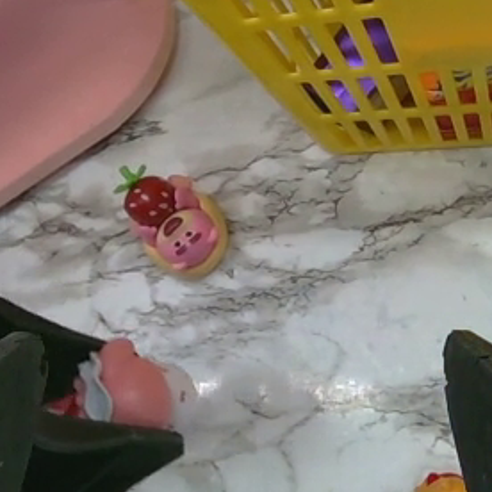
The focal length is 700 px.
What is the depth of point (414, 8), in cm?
27.1
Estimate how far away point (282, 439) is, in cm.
39.8
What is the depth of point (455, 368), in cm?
14.0
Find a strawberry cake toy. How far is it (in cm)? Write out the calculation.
Position in the image: (179, 223)
Edge pixels: (139, 237), (206, 196)
Size in the image = √((206 − 139)² + (237 − 196)²) = 79 px
True size ≈ 4.8 cm
Distance = focal length × true size ÷ size in the image = 700 × 4.8 ÷ 79 = 42.5 cm
